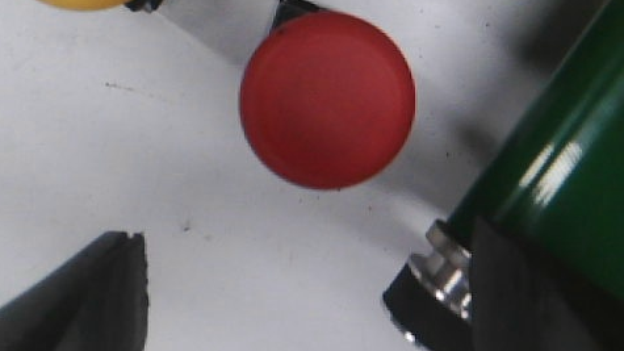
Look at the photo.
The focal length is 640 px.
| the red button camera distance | 13.8 cm |
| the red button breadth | 3.8 cm |
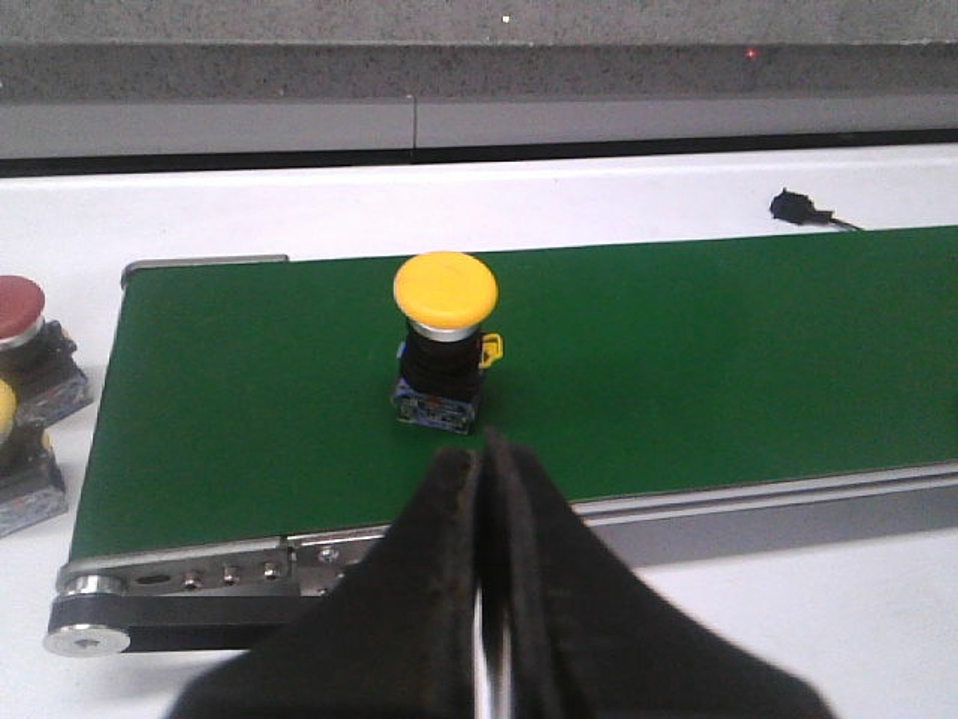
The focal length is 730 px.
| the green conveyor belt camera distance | 34.7 cm |
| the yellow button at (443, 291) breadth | 3.6 cm |
